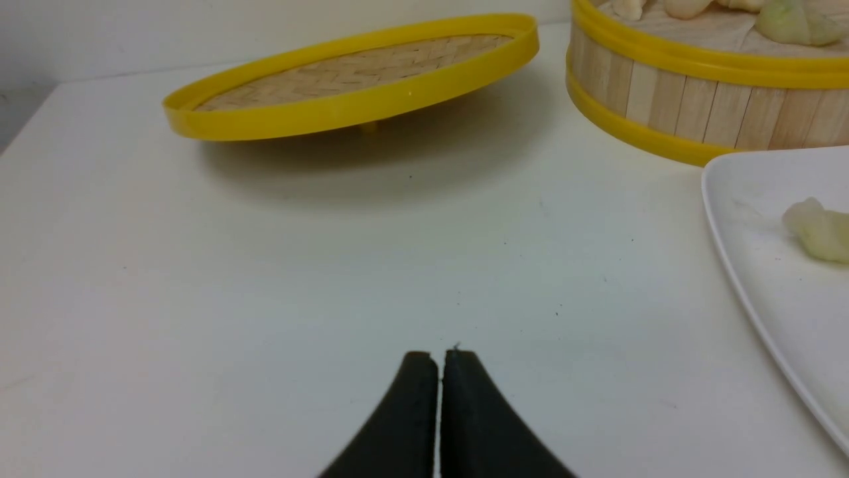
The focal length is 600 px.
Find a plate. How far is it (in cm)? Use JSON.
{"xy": [343, 100], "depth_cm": 30.0}
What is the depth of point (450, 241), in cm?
34.0
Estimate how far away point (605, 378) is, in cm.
26.3
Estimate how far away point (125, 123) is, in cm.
48.5
